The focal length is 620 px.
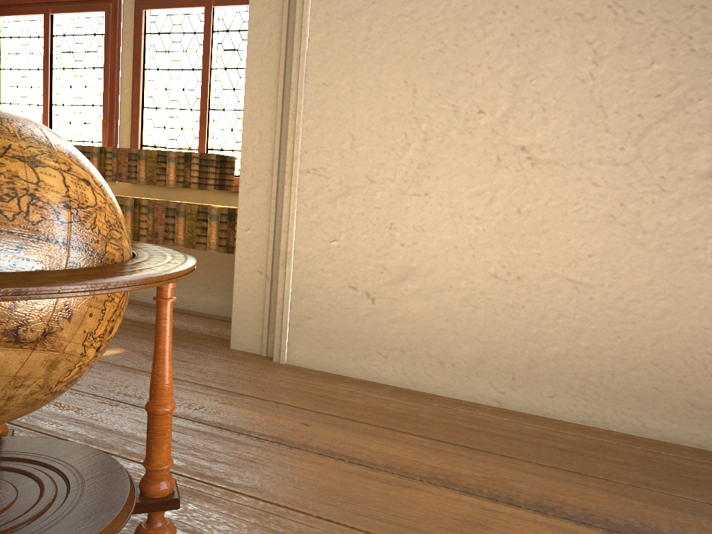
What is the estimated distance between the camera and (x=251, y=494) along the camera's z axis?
2.46 metres

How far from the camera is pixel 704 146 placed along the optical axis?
127 inches

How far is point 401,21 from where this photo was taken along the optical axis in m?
3.78

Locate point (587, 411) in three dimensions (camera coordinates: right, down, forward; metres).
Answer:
(1.34, 0.76, 3.57)

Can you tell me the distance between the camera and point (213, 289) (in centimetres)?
572

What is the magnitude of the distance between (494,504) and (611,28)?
2552mm

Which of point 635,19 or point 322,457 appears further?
point 635,19

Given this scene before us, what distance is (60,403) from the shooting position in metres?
3.25

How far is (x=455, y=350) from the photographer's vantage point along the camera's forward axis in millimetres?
3843

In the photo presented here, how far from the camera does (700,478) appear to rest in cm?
297

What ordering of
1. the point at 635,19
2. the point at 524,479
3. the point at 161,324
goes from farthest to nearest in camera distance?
the point at 635,19 → the point at 524,479 → the point at 161,324

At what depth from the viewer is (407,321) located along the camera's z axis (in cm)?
395

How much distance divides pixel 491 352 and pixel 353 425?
102 cm

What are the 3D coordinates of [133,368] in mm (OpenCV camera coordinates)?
(-1420, 572, 3940)

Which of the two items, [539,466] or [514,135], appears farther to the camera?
[514,135]

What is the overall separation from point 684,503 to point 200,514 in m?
2.06

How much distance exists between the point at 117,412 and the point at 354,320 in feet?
5.18

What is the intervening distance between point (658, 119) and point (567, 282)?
99 cm

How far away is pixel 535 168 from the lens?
3.56 metres

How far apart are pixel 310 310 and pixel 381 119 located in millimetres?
1350

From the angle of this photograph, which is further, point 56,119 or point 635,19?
point 56,119

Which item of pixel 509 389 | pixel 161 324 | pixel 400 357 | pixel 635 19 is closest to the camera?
pixel 161 324

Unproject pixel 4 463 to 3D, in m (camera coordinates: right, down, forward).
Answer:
(-1.17, 0.61, 2.05)
